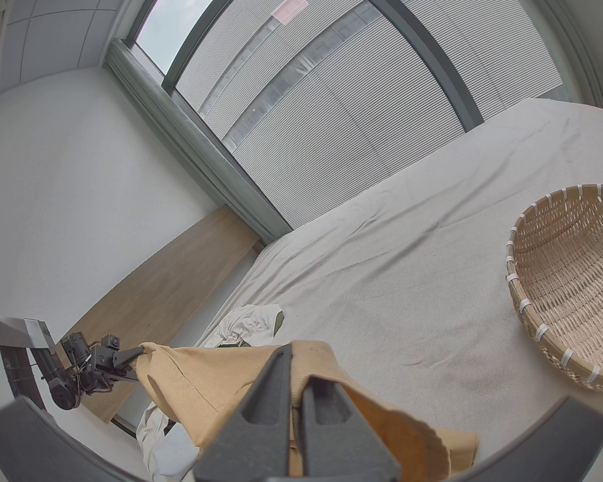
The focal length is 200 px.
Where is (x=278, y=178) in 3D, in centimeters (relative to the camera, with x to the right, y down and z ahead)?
(-16.2, -44.4, 137.2)

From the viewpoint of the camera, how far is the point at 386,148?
1.047 metres

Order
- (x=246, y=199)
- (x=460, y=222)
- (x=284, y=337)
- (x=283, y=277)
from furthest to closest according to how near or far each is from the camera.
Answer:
(x=246, y=199)
(x=283, y=277)
(x=284, y=337)
(x=460, y=222)

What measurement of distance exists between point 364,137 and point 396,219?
28.29 inches

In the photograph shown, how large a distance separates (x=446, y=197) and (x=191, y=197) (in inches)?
60.05

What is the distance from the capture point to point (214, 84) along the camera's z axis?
3.694 ft

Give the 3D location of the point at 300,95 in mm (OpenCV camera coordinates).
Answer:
(2, -883, 1037)

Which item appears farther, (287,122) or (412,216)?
(287,122)

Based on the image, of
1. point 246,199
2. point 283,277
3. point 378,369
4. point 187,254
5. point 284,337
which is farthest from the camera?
point 246,199

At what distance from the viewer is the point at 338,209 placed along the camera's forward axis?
111.0 centimetres

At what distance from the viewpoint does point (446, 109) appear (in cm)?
82.9

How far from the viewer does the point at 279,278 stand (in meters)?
0.833

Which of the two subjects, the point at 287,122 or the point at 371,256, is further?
the point at 287,122

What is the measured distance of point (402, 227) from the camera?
20.91 inches

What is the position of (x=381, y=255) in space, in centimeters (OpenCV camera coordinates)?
(21.0, 3.8, 49.6)

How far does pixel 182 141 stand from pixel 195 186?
36.4cm

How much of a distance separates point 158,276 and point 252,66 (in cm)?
140.5

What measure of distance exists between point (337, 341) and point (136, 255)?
1134mm

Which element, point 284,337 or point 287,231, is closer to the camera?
point 284,337

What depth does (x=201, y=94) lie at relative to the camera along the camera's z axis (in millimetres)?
1191

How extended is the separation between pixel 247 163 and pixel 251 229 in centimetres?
51.1

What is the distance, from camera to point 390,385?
0.759 ft

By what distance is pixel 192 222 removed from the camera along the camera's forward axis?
127.2 cm
